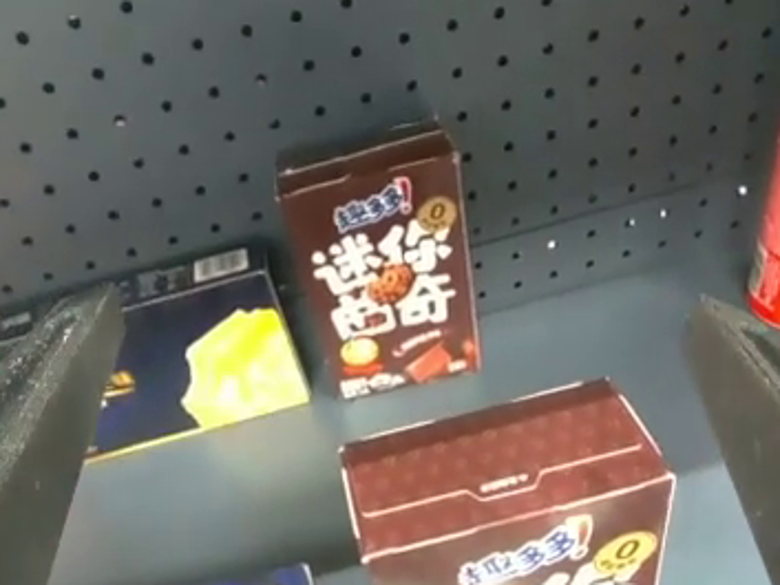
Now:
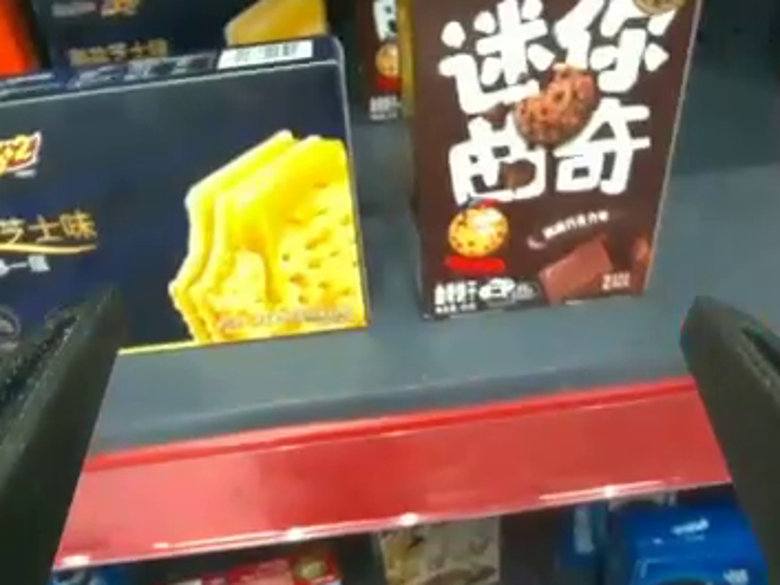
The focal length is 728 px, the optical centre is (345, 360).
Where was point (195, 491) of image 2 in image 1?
out of view
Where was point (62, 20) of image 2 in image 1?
hidden
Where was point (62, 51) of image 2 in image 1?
hidden
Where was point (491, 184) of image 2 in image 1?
out of view
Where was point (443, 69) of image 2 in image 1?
out of view
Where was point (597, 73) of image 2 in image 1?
out of view
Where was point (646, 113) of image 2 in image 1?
out of view
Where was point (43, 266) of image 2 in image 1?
out of view
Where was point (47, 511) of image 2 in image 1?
on the gripper
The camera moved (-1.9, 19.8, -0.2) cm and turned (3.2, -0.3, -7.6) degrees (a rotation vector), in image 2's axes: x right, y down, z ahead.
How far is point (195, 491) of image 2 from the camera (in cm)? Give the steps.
Match in image 1: out of view, so can't triangulate
Depth by eye: about 26.4 cm
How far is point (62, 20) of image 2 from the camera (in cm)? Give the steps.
Match in image 1: hidden, so can't triangulate
Depth by eye: about 40.4 cm
